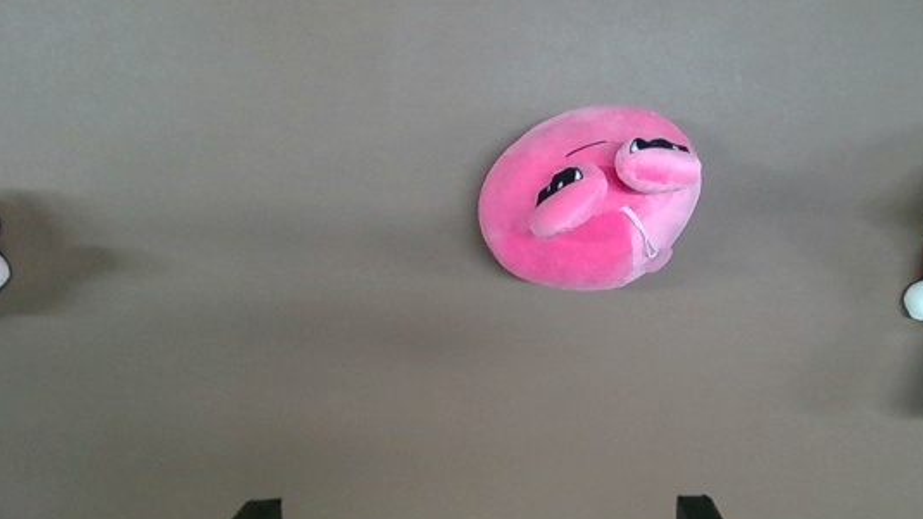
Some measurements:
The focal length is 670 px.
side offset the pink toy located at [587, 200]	5.6 cm right.
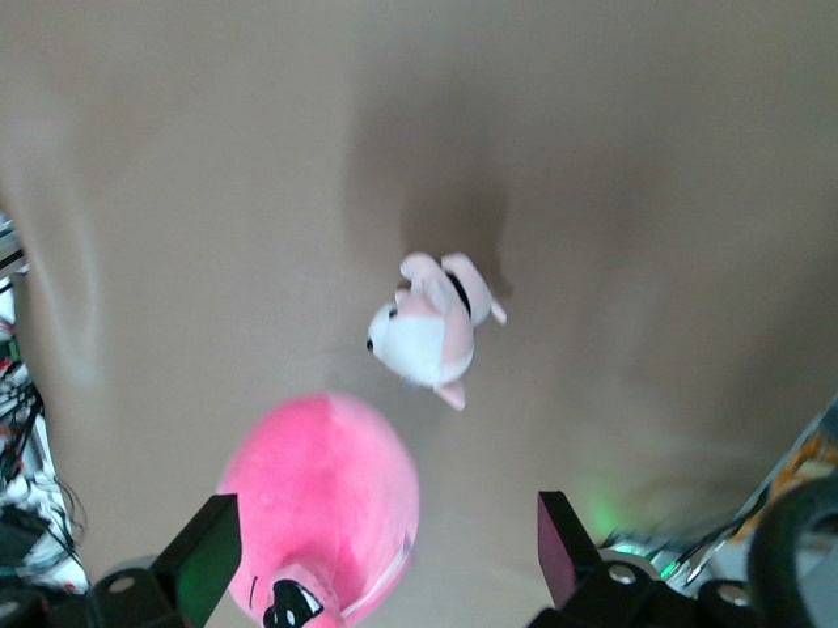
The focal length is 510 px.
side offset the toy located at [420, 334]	1.3 cm right.
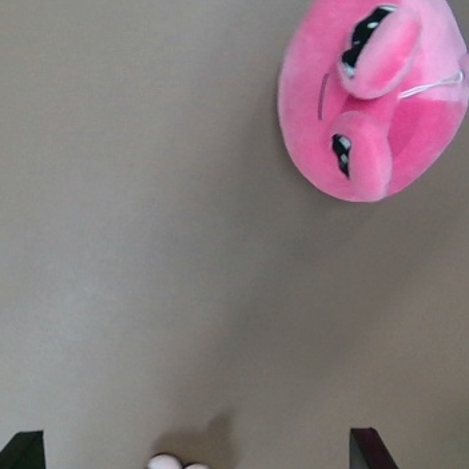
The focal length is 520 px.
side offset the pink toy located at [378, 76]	10.4 cm right.
